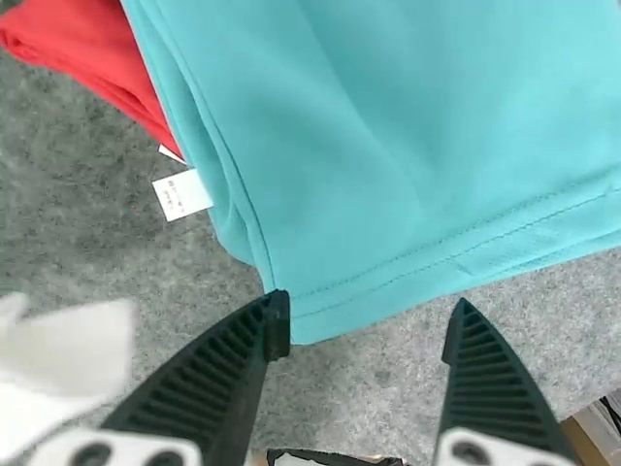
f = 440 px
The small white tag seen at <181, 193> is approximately 1.5 cm in width.
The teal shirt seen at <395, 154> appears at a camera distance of 14.5 cm.
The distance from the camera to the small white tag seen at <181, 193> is 14.3 cm.
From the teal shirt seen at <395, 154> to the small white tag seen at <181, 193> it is 7.1 cm.
